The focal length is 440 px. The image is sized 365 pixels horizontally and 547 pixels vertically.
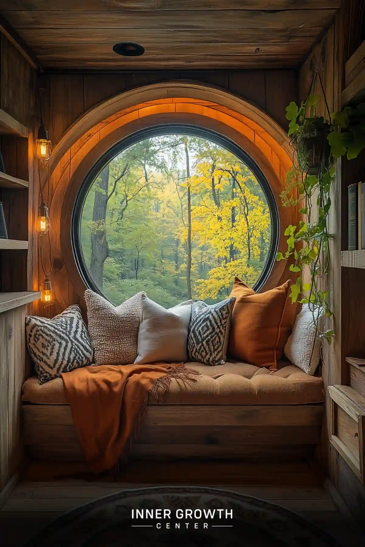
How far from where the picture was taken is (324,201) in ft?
8.39

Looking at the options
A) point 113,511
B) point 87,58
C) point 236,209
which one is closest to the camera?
point 113,511

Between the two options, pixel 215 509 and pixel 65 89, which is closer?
pixel 215 509

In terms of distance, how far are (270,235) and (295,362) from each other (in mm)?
1054

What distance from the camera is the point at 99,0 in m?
2.21

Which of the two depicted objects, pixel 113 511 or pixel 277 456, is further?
pixel 277 456

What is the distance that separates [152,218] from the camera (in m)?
3.76

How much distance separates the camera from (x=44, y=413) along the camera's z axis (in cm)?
258

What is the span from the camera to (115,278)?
3701 mm

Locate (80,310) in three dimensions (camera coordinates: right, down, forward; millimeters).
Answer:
(-744, 269, 3209)

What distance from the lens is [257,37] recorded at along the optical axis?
2605mm

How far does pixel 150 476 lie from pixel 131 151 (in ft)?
8.03

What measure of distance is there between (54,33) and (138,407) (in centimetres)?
221

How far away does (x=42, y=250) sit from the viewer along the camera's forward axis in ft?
10.5

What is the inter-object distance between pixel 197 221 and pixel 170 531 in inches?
93.3

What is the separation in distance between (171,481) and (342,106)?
2.19 meters

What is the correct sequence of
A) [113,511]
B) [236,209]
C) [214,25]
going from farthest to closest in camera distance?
[236,209] > [214,25] > [113,511]

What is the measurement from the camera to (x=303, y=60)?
2930 millimetres

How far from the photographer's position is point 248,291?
10.2 ft

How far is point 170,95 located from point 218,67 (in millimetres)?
383

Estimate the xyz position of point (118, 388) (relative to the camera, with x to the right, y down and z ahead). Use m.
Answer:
(-0.37, 0.67, 2.56)

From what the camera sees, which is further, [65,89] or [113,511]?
[65,89]

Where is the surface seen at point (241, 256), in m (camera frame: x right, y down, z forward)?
(0.49, -0.14, 3.64)
